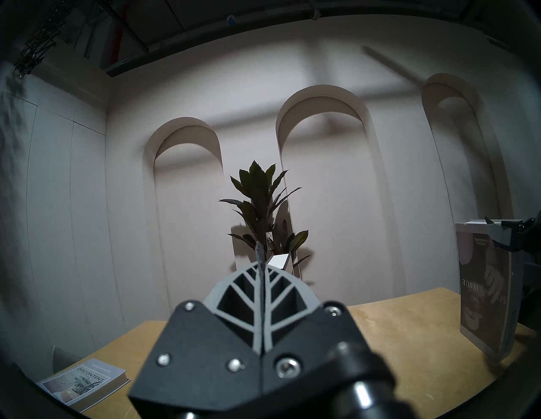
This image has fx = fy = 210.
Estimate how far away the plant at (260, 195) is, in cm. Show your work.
Physical span: about 60.9 cm
Opposite edges: (254, 160), (269, 246)
Span in the image = sqrt((269 - 254)^2 + (246 - 160)^2) = 87 px
Distance from the camera = focal length * physical span / span in the image = 210 * 60.9 / 87 = 147.0 cm
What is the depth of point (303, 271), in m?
1.76
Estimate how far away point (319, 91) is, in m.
1.75
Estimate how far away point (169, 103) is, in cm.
185.1
